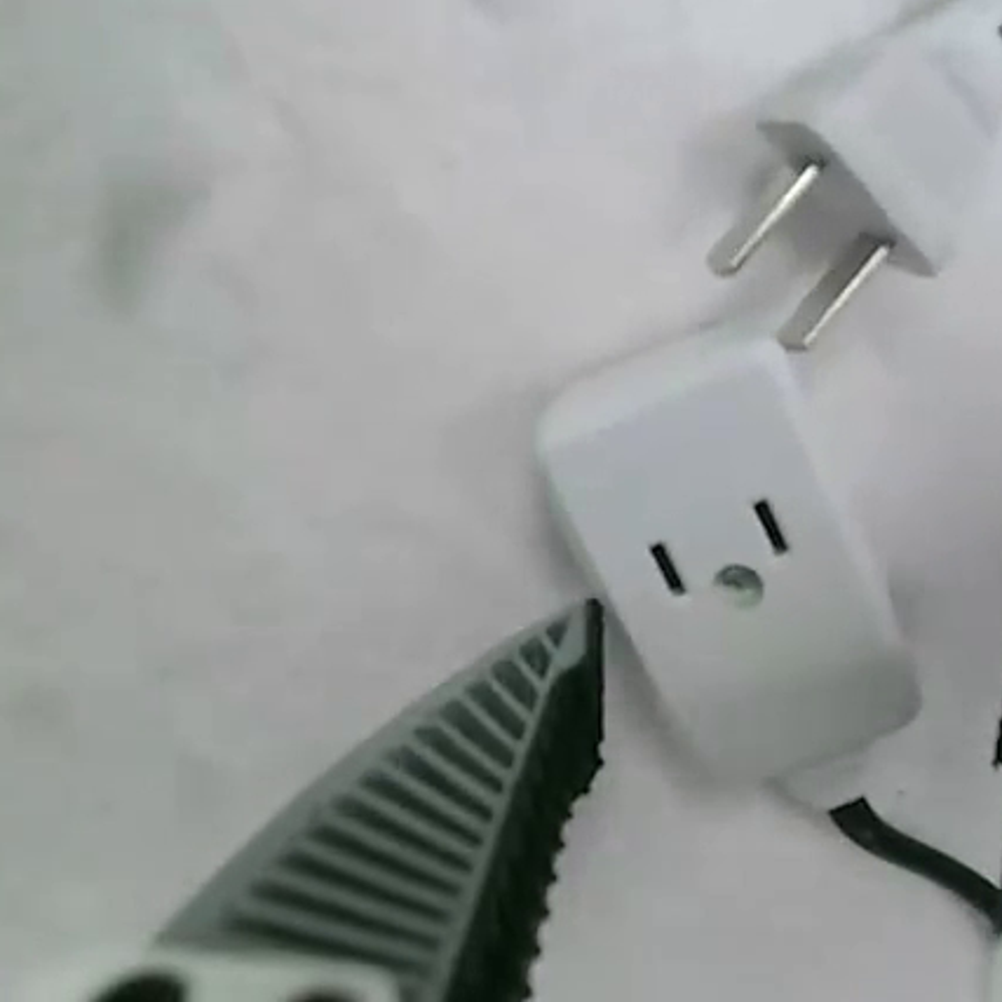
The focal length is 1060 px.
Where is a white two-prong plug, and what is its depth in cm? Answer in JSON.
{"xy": [883, 134], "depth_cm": 10.7}
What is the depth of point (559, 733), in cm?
10.9
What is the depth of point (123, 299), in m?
0.120
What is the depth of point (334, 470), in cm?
12.6
